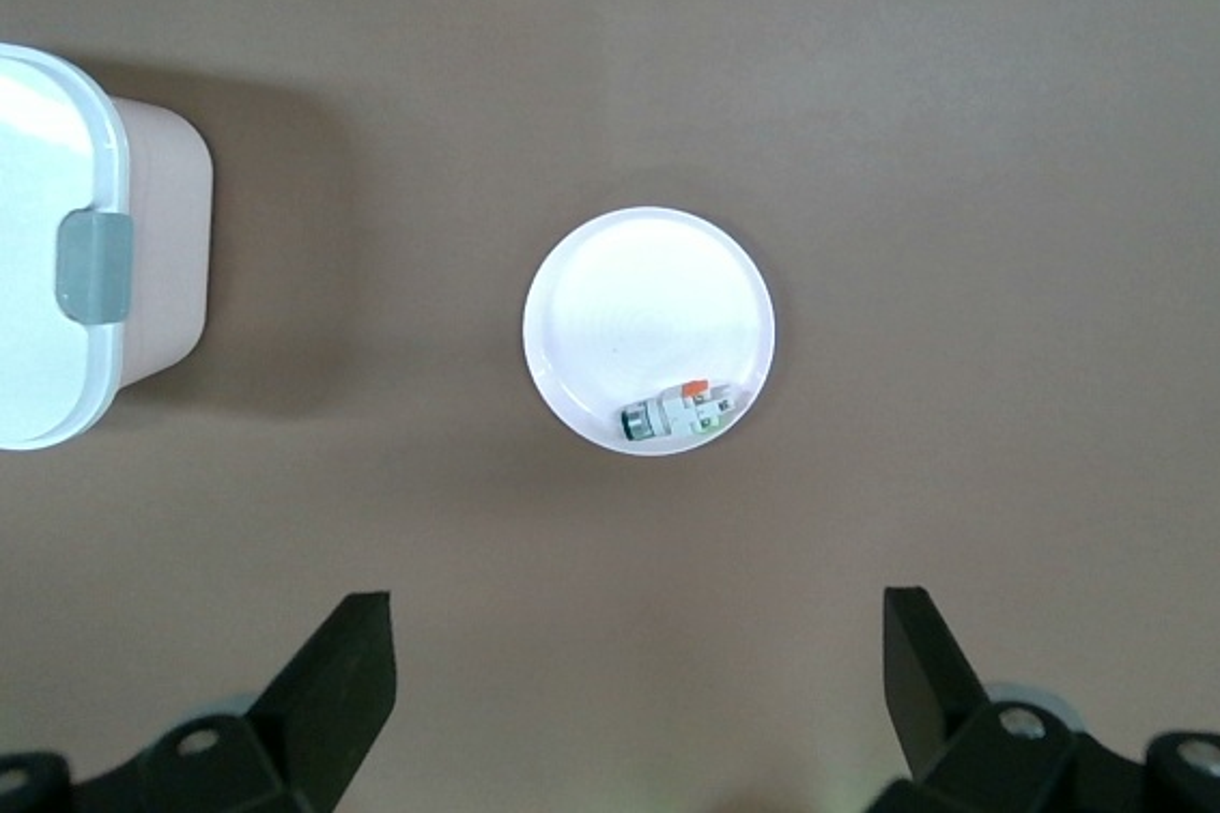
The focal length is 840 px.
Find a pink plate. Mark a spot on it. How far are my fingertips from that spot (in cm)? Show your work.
Where the fingertips would meet: at (638, 603), depth ≈ 16.4 cm
Pink plate: at (646, 310), depth ≈ 62.2 cm
Forward = object depth - fingertip depth = 62.2 - 16.4 = 45.8 cm
Right of the fingertips ≈ -2.4 cm
Down from the fingertips ≈ -5.2 cm
Total distance = √(forward² + right² + down²) = √(45.8² + (-2.4)² + (-5.2)²) = 46.2 cm
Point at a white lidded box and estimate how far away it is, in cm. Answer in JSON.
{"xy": [63, 276], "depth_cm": 47.4}
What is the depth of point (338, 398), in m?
0.64
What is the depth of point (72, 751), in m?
0.69
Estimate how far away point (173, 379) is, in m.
0.64
